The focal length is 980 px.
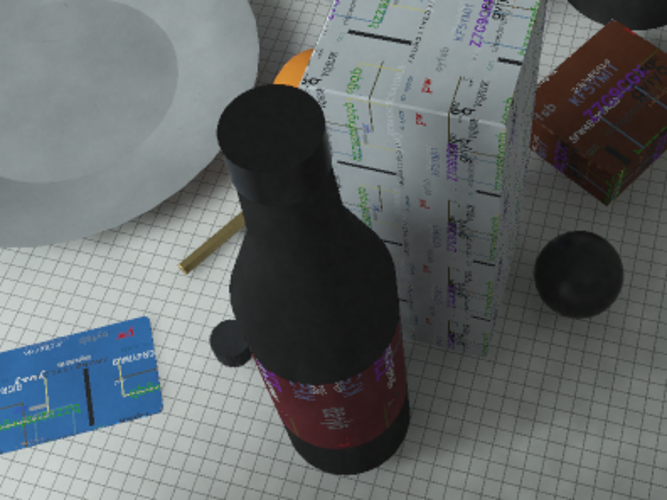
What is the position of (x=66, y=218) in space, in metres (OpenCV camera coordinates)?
(-0.140, -0.017, 0.525)

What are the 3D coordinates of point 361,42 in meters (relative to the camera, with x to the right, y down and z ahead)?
(0.010, -0.070, 0.334)

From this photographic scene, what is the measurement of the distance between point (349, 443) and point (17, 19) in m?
0.36

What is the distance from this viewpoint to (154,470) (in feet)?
1.53

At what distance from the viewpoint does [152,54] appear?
589 millimetres

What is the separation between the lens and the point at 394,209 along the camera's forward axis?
0.38 metres

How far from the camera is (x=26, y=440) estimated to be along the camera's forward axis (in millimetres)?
480

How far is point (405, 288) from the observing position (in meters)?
0.44

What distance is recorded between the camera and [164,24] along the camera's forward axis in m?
0.60

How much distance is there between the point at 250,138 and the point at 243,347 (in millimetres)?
225

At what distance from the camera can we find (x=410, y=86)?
12.71 inches

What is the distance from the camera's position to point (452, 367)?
47.6 centimetres
